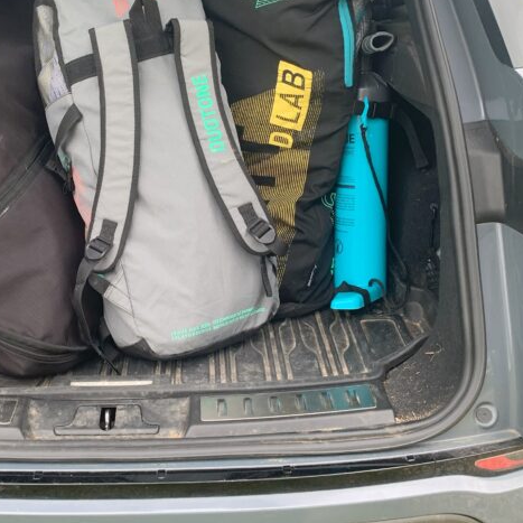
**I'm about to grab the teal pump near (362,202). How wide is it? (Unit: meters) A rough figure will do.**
Approx. 0.1 meters.

